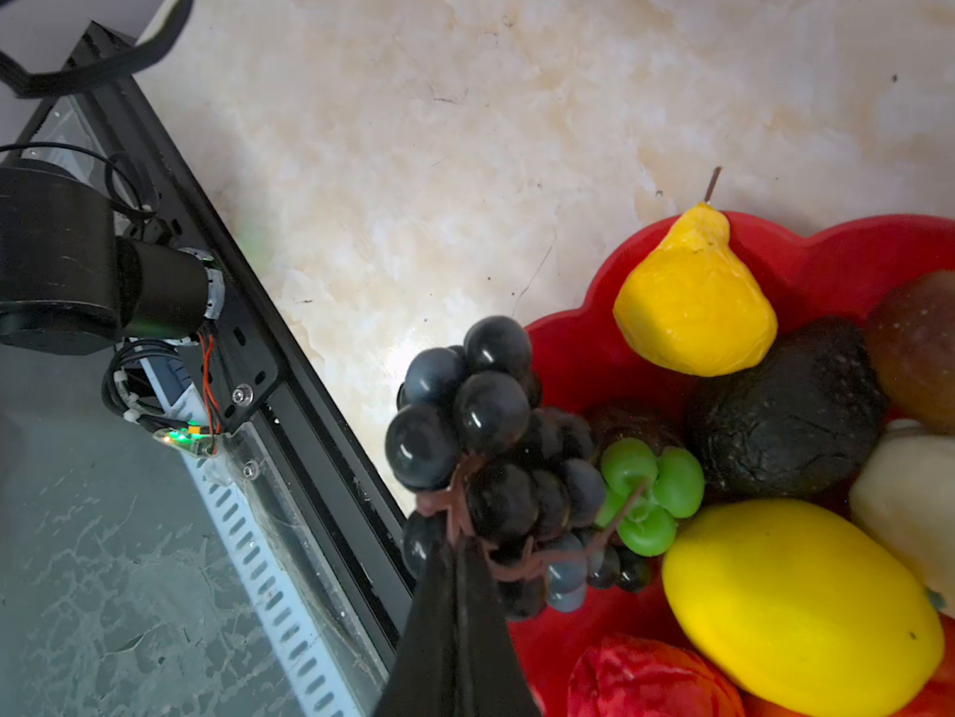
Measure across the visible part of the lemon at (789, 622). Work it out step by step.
Real size ≈ 6.9 cm
Edges: (740, 686), (862, 532)
Apparent size = √((862 − 740)² + (686 − 532)²) = 196 px
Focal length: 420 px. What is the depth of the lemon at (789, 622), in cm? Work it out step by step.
Depth = focal length × real size ÷ apparent size = 420 × 6.9 ÷ 196 = 14.8 cm
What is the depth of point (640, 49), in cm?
24.0
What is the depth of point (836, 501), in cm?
16.8
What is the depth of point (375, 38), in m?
0.303
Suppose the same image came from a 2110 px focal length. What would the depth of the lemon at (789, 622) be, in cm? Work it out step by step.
Depth = focal length × real size ÷ apparent size = 2110 × 6.9 ÷ 196 = 74.3 cm
